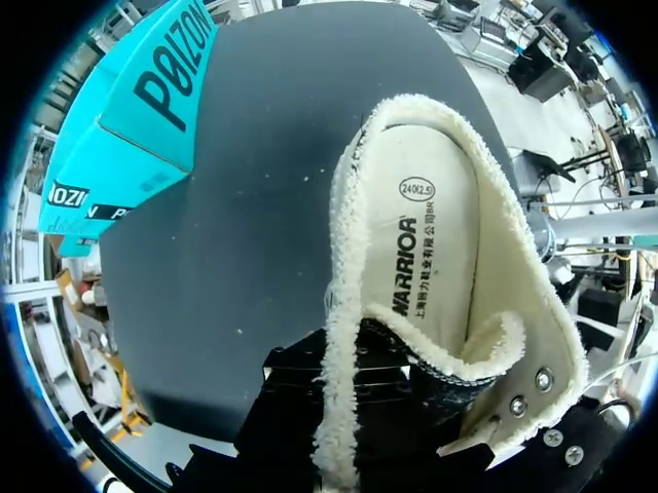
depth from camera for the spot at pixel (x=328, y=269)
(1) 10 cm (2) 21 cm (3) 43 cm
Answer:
(2)
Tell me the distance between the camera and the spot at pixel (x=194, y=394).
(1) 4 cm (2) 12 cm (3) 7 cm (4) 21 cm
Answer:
(4)
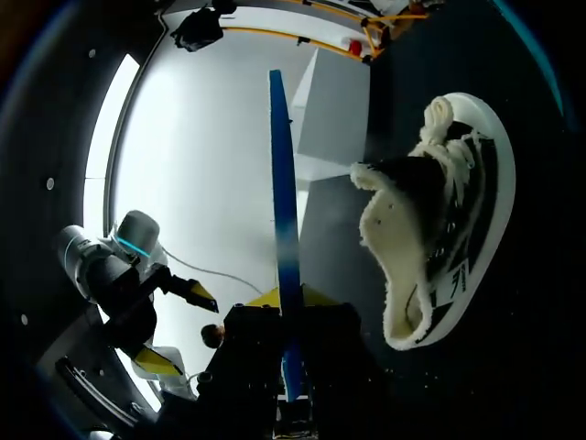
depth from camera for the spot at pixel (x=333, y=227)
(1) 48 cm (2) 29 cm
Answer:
(1)
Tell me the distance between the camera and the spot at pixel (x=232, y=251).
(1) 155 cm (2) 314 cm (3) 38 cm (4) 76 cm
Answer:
(1)
